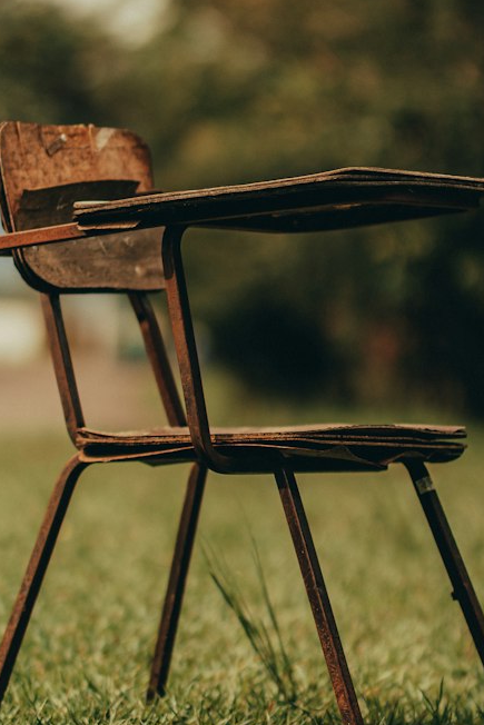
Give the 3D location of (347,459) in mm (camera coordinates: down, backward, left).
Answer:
(180, -2730, -195)

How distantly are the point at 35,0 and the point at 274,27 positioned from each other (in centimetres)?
683

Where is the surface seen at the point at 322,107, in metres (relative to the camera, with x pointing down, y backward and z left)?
(-2.21, -12.80, -0.69)

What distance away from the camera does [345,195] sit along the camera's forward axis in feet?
8.11

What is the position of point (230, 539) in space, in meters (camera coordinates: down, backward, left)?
(0.79, -6.55, 0.05)

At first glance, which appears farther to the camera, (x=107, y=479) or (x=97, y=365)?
(x=97, y=365)

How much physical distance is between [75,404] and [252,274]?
1186 centimetres

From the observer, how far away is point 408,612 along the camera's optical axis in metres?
4.67

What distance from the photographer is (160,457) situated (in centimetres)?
292

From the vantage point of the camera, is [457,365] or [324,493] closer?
[324,493]

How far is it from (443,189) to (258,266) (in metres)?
12.1

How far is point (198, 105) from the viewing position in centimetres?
1839

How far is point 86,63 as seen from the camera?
67.8 ft

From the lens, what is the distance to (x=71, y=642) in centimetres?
406

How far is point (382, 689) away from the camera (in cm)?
360

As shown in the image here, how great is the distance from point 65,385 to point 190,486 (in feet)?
1.30

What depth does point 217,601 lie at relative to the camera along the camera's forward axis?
4.77 meters

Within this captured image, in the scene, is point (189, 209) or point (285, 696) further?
point (285, 696)

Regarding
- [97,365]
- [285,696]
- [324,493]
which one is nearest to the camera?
[285,696]

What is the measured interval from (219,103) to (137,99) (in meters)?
2.65

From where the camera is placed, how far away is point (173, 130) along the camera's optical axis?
19202 mm

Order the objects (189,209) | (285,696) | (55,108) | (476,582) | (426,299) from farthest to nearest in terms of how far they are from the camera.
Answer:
(55,108) > (426,299) > (476,582) > (285,696) > (189,209)

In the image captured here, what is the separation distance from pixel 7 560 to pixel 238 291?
35.7ft
